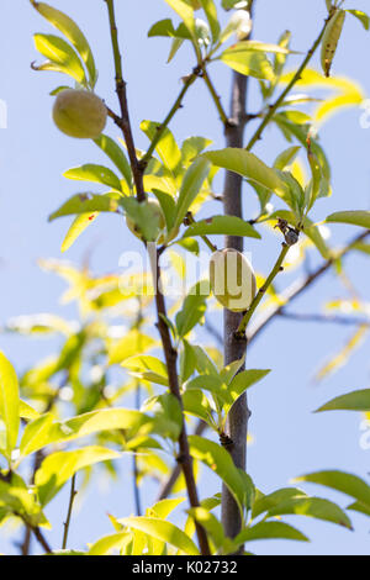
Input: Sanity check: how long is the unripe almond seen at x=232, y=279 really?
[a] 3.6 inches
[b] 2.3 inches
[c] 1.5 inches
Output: [c] 1.5 inches
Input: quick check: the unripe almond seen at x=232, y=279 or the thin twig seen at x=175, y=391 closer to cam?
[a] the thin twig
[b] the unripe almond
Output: [a] the thin twig
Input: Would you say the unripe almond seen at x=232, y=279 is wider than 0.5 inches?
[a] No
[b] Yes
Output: [b] Yes
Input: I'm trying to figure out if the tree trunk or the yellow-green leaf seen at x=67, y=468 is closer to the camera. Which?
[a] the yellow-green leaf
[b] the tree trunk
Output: [a] the yellow-green leaf
